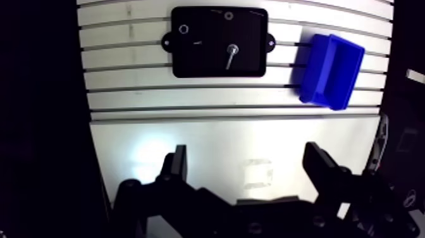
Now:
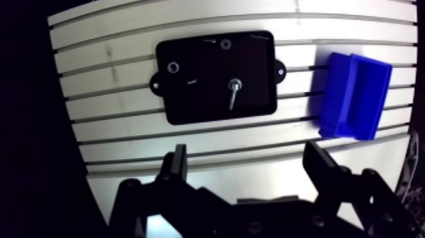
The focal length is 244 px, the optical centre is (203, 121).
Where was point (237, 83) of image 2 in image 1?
[235, 48]
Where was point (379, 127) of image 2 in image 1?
[352, 104]
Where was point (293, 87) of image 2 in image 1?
[281, 57]
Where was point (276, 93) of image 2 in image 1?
[266, 61]
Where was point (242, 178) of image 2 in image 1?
[231, 133]
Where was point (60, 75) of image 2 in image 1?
[79, 28]
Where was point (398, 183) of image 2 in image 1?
[368, 161]
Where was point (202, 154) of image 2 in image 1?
[198, 107]
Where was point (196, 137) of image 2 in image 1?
[195, 91]
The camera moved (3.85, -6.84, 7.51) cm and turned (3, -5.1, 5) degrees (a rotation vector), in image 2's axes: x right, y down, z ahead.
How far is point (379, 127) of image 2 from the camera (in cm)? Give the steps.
Match in image 1: (352, 104)
Lens distortion: too large to triangulate
Depth by eye ≈ 46.4 cm
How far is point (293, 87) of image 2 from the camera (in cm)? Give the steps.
Match in image 1: (281, 57)
Lens distortion: too large to triangulate
Depth by eye ≈ 42.8 cm
